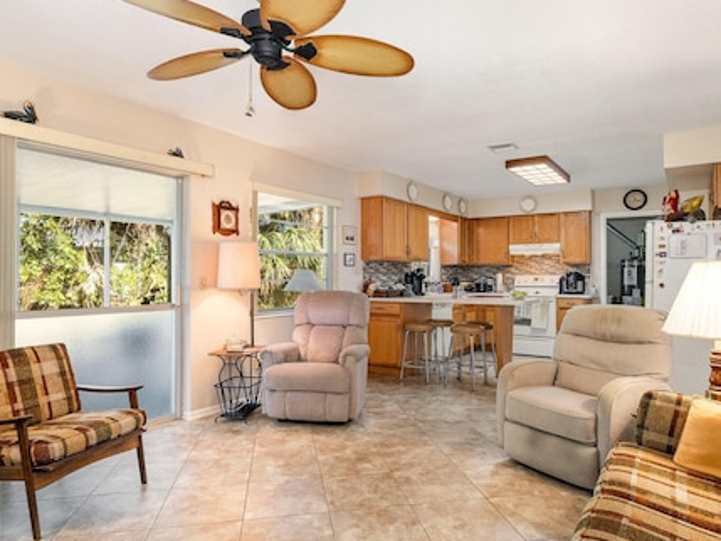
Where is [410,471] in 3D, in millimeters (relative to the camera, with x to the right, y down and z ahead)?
(305, 1213, 2993)

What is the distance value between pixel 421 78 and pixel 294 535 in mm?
2695

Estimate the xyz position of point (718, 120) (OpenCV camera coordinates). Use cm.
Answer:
(290, -122, 398)

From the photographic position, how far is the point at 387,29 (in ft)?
8.32

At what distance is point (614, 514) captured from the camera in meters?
1.50

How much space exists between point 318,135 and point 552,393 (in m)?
2.91

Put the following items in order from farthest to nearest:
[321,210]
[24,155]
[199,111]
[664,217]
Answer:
[321,210]
[664,217]
[199,111]
[24,155]

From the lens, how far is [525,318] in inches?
280

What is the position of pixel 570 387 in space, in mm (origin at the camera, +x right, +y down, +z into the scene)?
(1344, 747, 3160)

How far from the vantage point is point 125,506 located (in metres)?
2.56

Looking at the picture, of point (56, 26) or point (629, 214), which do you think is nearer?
point (56, 26)

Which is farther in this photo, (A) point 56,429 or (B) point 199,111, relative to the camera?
(B) point 199,111

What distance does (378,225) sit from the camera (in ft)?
19.5

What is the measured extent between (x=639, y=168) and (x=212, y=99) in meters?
4.86

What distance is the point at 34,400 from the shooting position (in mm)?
2620

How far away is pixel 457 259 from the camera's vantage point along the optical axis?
8.07 m

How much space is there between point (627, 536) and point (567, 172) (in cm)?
527

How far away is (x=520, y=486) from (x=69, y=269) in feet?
10.7

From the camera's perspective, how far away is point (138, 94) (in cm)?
351

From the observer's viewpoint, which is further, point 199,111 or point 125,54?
point 199,111

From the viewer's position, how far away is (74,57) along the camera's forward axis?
290 cm

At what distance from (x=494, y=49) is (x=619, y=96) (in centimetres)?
129

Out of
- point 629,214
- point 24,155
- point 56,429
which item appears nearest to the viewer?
point 56,429
